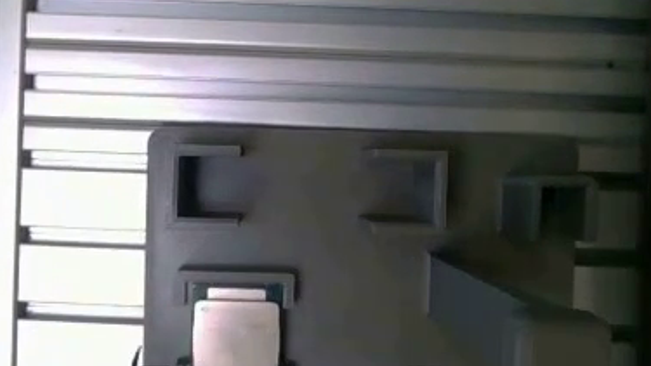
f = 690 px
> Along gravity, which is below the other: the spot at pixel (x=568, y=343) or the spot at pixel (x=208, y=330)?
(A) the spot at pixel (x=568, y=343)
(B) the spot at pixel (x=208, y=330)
B
